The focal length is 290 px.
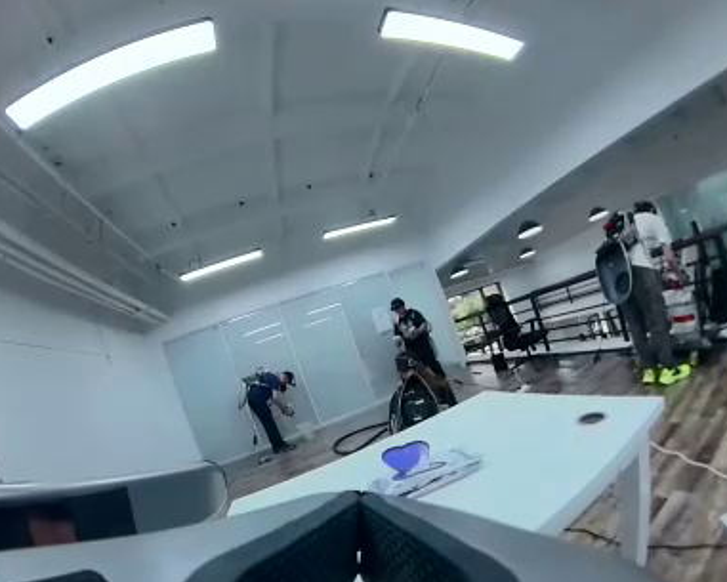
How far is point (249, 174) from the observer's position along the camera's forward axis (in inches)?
140.93

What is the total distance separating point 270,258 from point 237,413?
2684mm

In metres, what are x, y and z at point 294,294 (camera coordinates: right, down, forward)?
(-1.172, 0.047, 4.904)

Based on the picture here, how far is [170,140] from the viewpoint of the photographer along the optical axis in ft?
8.472

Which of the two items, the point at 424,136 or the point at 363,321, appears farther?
the point at 363,321

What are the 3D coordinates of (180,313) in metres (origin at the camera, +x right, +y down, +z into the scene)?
(-3.096, 0.281, 4.425)

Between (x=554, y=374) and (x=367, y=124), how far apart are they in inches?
144.18

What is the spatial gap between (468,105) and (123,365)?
560.3 centimetres

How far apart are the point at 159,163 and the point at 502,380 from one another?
4785 mm

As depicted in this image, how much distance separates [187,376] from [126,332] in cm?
119.1

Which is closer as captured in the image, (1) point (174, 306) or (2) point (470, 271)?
(1) point (174, 306)

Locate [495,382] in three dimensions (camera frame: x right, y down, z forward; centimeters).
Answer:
(172.9, 114.1, 341.6)

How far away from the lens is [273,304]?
15.691 ft

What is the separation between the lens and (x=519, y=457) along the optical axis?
1.403 feet

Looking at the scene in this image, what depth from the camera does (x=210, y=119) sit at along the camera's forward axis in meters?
2.609

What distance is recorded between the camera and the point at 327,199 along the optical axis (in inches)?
173.35

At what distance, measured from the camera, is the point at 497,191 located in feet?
11.708

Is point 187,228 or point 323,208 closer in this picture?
point 187,228

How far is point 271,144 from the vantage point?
325.4 cm

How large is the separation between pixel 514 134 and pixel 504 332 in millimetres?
2417

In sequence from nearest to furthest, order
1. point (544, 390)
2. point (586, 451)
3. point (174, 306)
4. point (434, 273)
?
point (586, 451) < point (544, 390) < point (174, 306) < point (434, 273)

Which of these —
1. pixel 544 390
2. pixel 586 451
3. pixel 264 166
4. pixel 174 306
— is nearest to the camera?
pixel 586 451

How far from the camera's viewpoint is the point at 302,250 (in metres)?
5.164
